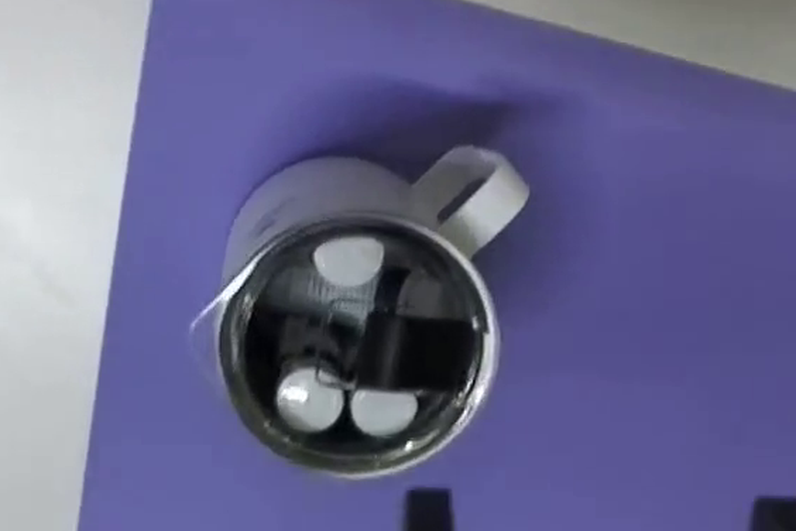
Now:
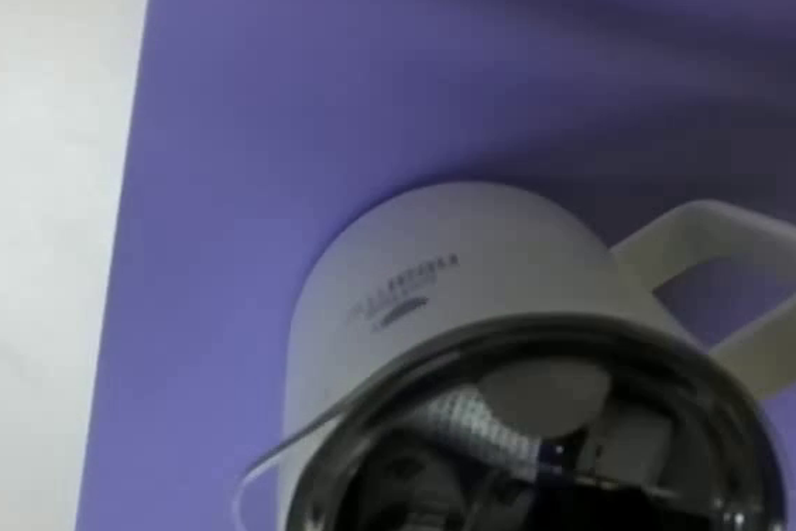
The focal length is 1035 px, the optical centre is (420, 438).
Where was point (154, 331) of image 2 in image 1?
[140, 259]
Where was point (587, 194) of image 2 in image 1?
[413, 166]
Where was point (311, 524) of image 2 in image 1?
[237, 334]
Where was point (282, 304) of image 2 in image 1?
[222, 240]
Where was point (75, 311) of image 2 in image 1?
[89, 247]
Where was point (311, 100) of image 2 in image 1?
[236, 110]
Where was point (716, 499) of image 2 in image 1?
[459, 319]
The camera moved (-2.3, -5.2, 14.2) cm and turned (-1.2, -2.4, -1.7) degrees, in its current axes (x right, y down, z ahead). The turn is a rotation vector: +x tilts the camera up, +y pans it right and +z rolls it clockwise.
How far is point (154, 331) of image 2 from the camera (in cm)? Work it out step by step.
In image 1: (140, 259)
Lens distortion: small
Corrected for the turn = (140, 259) rotated by (1.2, 2.4, 1.7) degrees = (191, 231)
Shift in y = 231 - 331 = -100 px
Pixels from centre = 231 - 438 = -207 px
Depth = (focal length * move down - pixels from centre * move ahead) / shift = (1035 * (-5.2) - (-207) * 14.2) / (-100) = (-5382 - (-2939.4)) / (-100) = -2442.6 / (-100) = 24.4 cm
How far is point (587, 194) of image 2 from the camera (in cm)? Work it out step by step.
In image 1: (413, 166)
Lens distortion: small
Corrected for the turn = (413, 166) rotated by (1.2, 2.4, 1.7) degrees = (465, 143)
Shift in x = 465 - 587 = -122 px
Pixels from centre = 465 - 420 = 45 px
Depth = (focal length * move right - pixels from centre * move ahead) / shift = (1035 * (-2.3) - 45 * 14.2) / (-122) = (-2380.5 - 639) / (-122) = -3019.5 / (-122) = 24.8 cm
